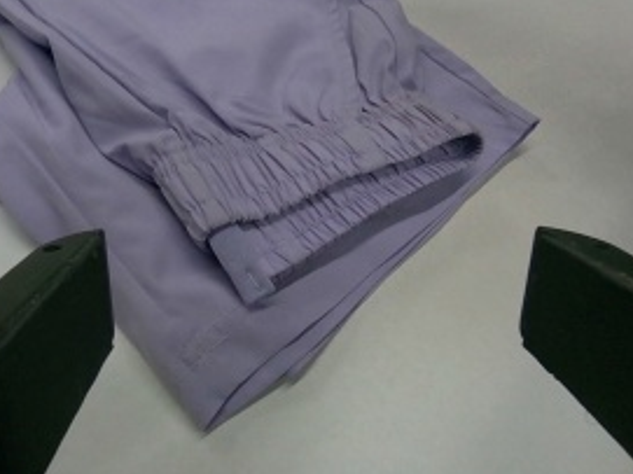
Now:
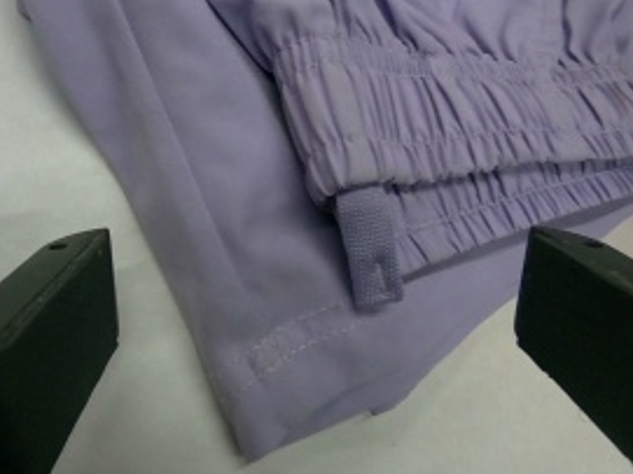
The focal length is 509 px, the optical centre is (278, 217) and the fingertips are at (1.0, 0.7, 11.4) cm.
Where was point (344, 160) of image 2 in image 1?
[203, 216]
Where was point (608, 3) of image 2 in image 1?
[384, 63]
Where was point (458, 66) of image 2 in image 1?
[282, 138]
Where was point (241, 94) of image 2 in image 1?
[137, 201]
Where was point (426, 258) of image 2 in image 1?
[288, 261]
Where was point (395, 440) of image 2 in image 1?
[318, 395]
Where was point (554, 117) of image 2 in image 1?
[357, 146]
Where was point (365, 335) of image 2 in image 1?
[260, 323]
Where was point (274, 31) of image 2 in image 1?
[145, 158]
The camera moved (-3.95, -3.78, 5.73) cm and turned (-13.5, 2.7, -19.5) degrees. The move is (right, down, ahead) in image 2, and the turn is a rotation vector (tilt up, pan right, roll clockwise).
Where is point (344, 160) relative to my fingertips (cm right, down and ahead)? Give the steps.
Match in image 1: (203, 216)
Lens distortion: small
With the camera's turn undone = (203, 216) rotated by (13.5, -2.7, 19.5) degrees = (201, 65)
Disparity in x = 201 − 344 = -143 px
Pixels from centre = 201 − 278 = -77 px
Depth = (focal length × move right − pixels from centre × move ahead) ÷ disparity = (509 × (-3.95) − (-77) × 5.73) ÷ (-143) = (-2010.55 − (-441.21)) ÷ (-143) = -1569.34 ÷ (-143) = 11.0 cm
Right of the camera = (x − centre x) × depth ÷ focal length = (344 − 278) × 11.0 ÷ 509 = 1.4 cm
Down from the camera = (y − centre y) × depth ÷ focal length = (160 − 217) × 11.0 ÷ 509 = -1.2 cm
Offset = (right, down, depth) − fingertips = (1.4, -1.2, 11.0) − (1.0, 0.7, 11.4) = (0.4, -1.9, -0.4) cm
Between the fingers? no
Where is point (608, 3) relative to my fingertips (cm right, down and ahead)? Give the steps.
Match in image 1: (384, 63)
Lens distortion: small
With the camera's turn undone = (384, 63) rotated by (13.5, -2.7, 19.5) degrees = (439, -29)
Disparity in x = 439 − 608 = -169 px
Pixels from centre = 439 − 278 = 161 px
Depth = (focal length × move right − pixels from centre × move ahead) ÷ disparity = (509 × (-3.95) − 161 × 5.73) ÷ (-169) = (-2010.55 − 922.53) ÷ (-169) = -2933.08 ÷ (-169) = 17.4 cm
Right of the camera ≈ 11.5 cm
Down from the camera ≈ -7.4 cm
Offset = (right, down, depth) − fingertips = (11.5, -7.4, 17.4) − (1.0, 0.7, 11.4) = (10.5, -8.1, 6.0) cm
Between the fingers? no
